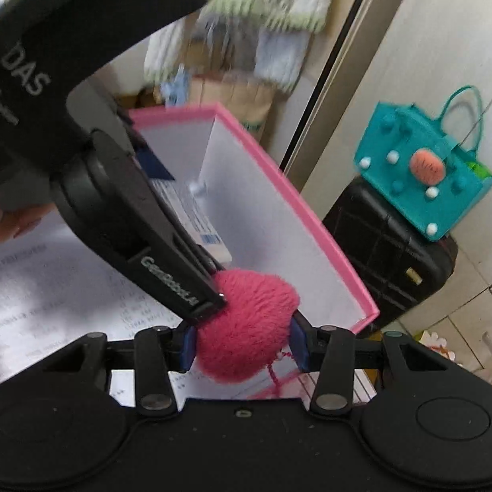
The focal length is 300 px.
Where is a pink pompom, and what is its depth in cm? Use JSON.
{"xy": [243, 338], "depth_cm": 12.1}
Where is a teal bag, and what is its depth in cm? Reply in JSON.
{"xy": [433, 179], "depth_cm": 52.2}
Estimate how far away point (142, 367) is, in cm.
7.2
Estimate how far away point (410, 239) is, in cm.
62.0
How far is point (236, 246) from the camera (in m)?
0.271
